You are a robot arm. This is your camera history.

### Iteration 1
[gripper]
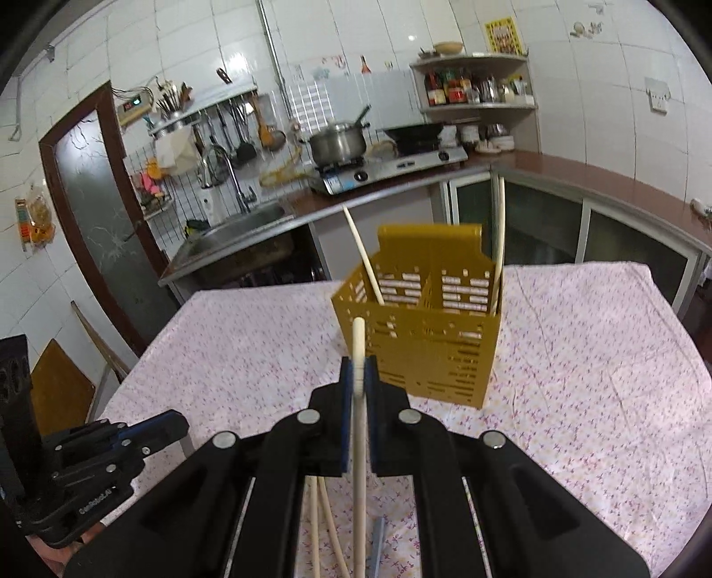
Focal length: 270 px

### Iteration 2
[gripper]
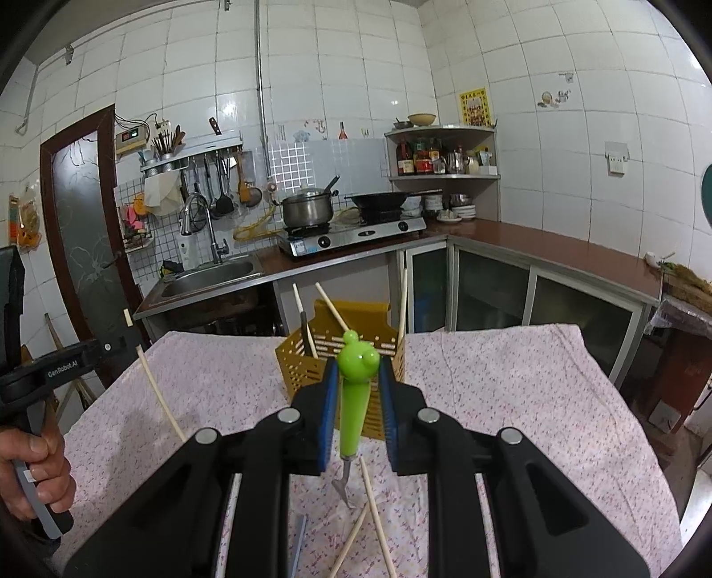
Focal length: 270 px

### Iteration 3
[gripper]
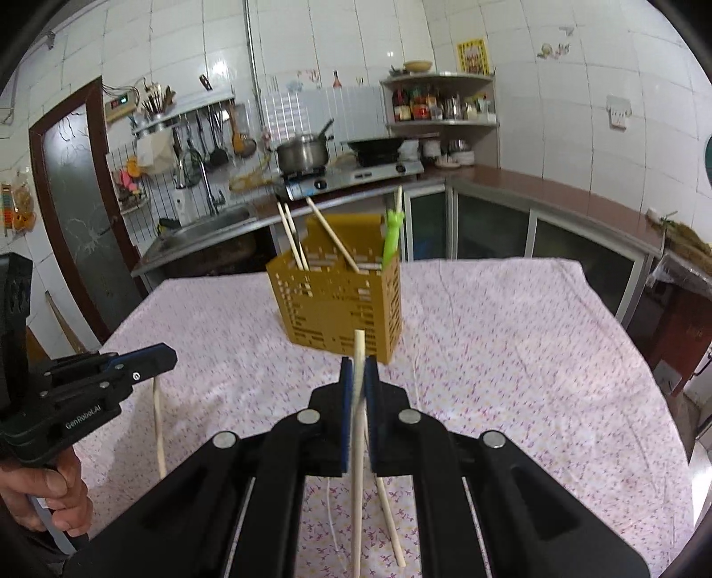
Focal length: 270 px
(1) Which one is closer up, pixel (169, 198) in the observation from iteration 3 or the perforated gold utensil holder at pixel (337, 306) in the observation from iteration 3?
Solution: The perforated gold utensil holder at pixel (337, 306) in the observation from iteration 3
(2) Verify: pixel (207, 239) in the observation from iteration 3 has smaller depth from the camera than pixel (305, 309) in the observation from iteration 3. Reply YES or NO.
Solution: NO
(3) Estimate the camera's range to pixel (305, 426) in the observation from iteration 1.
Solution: About 2.9in
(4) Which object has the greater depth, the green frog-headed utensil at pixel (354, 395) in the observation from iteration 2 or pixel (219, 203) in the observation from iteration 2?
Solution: Pixel (219, 203) in the observation from iteration 2
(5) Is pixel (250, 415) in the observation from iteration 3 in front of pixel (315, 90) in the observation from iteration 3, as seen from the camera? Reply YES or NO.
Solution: YES
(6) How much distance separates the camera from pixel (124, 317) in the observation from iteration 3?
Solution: About 53.6in
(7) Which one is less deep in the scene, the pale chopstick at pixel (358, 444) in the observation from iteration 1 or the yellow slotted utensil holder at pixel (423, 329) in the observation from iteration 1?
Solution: The pale chopstick
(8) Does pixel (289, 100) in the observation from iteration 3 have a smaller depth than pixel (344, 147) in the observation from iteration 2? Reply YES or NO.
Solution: YES
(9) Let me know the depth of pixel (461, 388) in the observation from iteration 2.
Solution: About 15.8in
